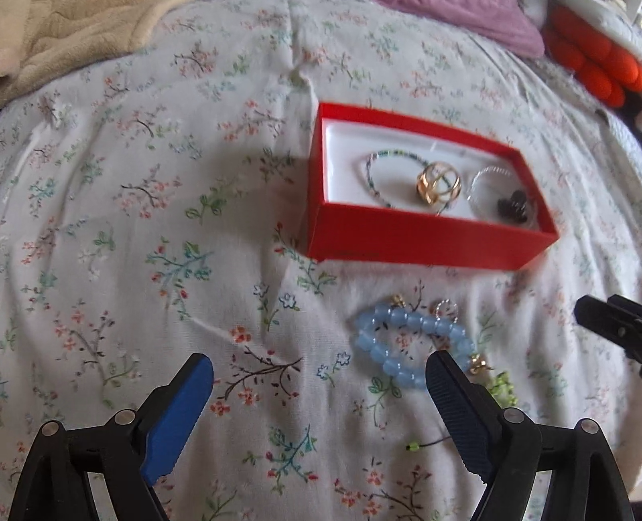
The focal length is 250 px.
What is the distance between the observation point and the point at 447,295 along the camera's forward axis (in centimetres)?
19.0

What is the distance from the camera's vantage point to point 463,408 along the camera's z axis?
77mm

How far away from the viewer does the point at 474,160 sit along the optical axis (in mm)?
204

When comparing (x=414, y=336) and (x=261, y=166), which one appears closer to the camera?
(x=414, y=336)

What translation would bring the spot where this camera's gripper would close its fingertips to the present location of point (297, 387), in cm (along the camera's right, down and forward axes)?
(-1.3, 3.1, 2.2)

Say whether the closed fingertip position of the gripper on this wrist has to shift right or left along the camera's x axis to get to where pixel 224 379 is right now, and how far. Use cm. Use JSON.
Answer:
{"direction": "left", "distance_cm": 5.4}

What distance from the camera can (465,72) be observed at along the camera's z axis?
30.6 cm

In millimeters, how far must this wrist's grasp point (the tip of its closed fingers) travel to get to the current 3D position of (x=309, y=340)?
35

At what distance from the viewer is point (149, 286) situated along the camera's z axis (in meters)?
0.161

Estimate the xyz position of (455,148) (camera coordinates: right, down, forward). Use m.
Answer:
(0.107, -0.097, 0.203)

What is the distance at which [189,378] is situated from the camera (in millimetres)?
89

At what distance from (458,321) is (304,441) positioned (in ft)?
0.416

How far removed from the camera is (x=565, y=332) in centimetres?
19.1

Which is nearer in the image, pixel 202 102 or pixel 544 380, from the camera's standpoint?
pixel 544 380

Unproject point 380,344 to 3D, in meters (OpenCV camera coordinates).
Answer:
(0.036, 0.046, 0.172)

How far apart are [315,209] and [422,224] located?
0.196ft

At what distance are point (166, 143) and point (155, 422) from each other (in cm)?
22.3

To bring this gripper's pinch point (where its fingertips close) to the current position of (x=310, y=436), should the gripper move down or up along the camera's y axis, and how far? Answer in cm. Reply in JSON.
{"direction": "down", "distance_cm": 5.7}

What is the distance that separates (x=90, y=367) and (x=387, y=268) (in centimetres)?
20.7

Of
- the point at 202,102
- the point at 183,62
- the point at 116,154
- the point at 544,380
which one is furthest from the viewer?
the point at 183,62

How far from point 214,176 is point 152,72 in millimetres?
212

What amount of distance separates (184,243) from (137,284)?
0.041 m

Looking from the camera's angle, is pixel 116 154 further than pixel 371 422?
Yes

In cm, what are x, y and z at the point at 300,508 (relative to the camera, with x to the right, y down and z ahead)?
(-1.2, 13.1, 12.1)

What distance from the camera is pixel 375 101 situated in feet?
0.858

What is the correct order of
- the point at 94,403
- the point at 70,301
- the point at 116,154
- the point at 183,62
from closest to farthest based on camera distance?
the point at 94,403 → the point at 70,301 → the point at 116,154 → the point at 183,62

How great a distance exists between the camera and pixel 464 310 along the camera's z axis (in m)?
0.187
